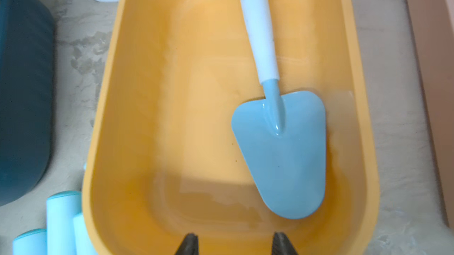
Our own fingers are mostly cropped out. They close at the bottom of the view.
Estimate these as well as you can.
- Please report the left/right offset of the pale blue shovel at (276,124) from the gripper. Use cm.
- Should be 3 cm to the right.
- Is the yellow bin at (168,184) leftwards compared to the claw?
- yes
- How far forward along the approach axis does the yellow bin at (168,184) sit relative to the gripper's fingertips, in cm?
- Still 9 cm.
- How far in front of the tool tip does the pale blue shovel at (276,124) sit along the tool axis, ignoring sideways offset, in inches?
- That'd be 4 in.
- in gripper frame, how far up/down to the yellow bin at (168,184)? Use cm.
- Move the gripper 5 cm down.
